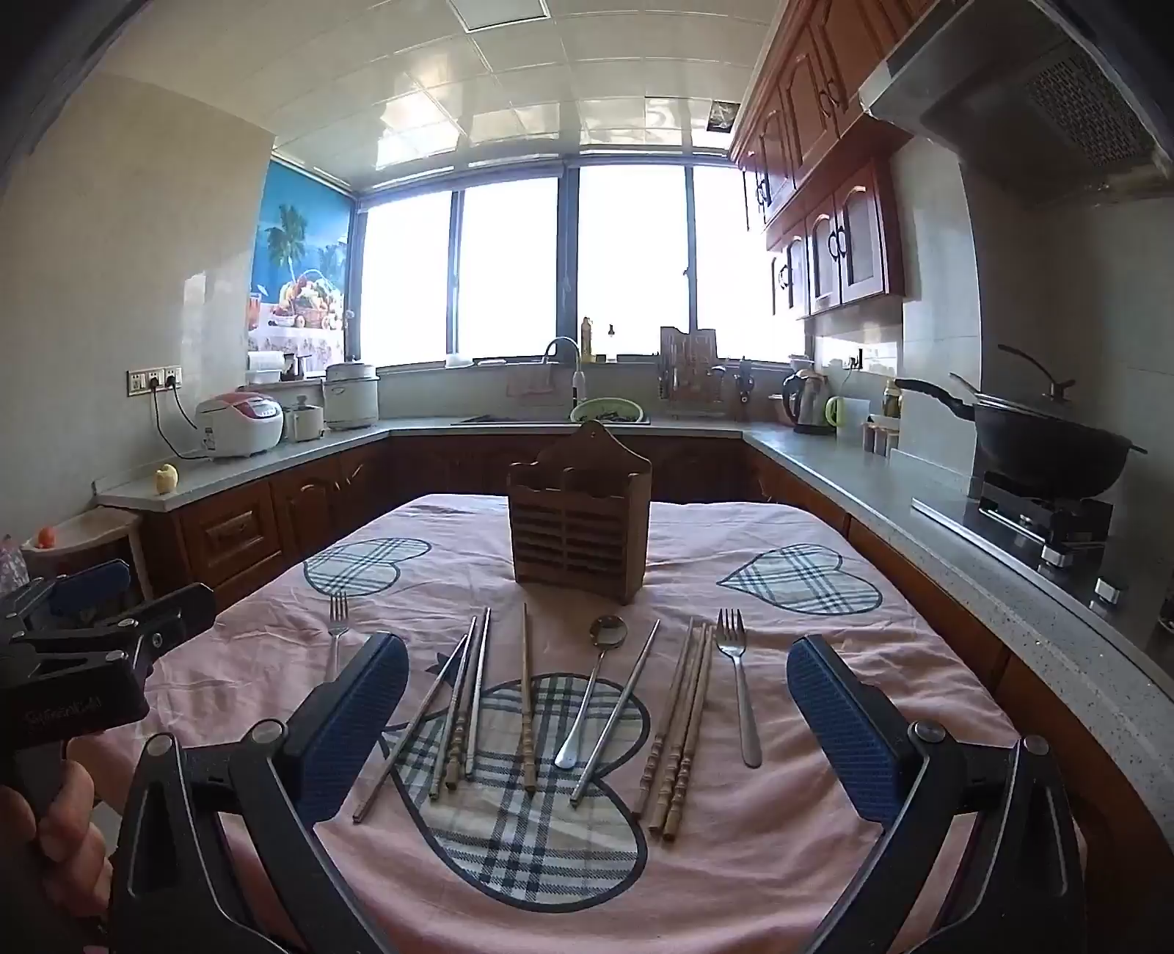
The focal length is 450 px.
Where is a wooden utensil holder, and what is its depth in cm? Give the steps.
Pixel: (580, 525)
Endpoints: (572, 589), (583, 423)
Size in pixels = √((583 − 572)² + (589 − 423)²) = 166 px
Actual size ≈ 18.8 cm
Depth = focal length × actual size ÷ size in pixels = 450 × 18.8 ÷ 166 = 51.0 cm
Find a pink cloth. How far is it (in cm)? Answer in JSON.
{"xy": [783, 814], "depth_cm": 20.2}
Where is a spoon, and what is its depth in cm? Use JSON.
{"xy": [570, 745], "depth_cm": 27.5}
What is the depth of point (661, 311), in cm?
225.8
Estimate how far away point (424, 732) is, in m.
0.281
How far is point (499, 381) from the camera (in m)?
2.252
